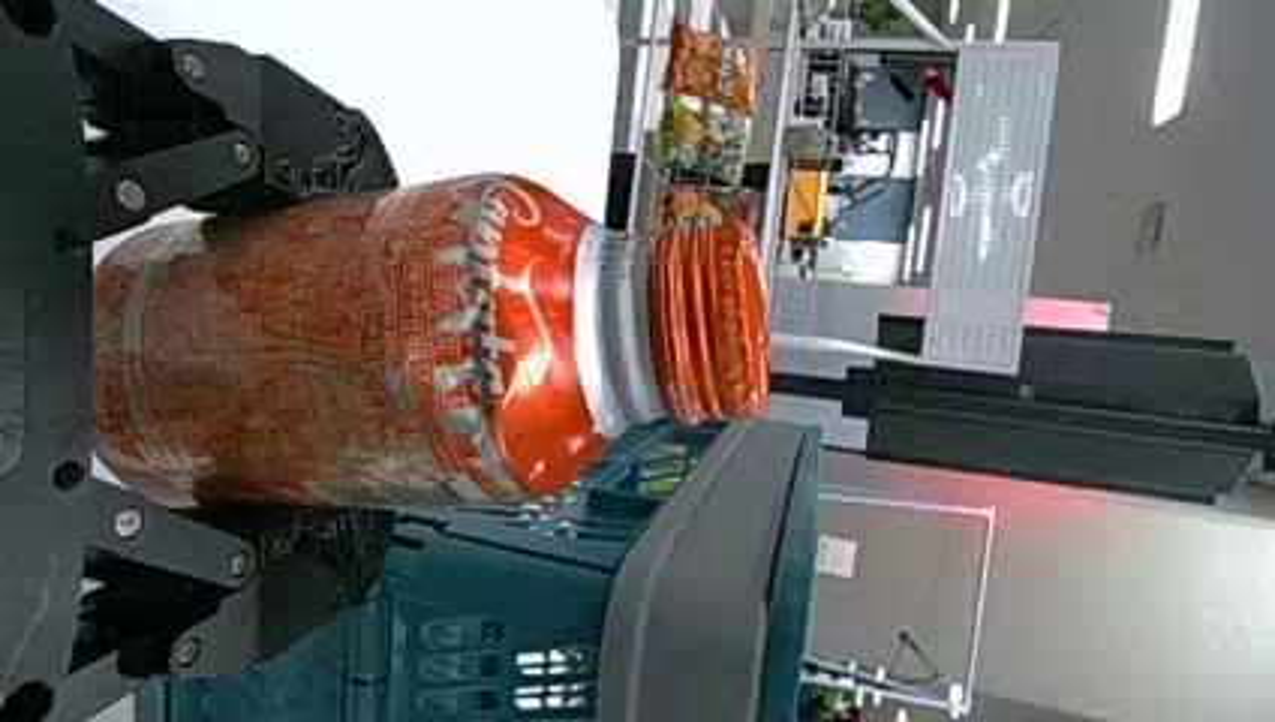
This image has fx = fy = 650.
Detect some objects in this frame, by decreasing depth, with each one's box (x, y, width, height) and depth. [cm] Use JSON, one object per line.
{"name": "yellow box", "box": [785, 168, 45, 70], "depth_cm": 730.9}
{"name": "orange snack bag", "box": [662, 184, 99, 45], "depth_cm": 145.7}
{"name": "orange snack bag", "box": [665, 24, 93, 93], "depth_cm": 144.0}
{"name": "white perforated metal panel", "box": [923, 42, 135, 331], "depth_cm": 136.9}
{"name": "teal plastic basket", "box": [138, 424, 584, 298], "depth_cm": 21.2}

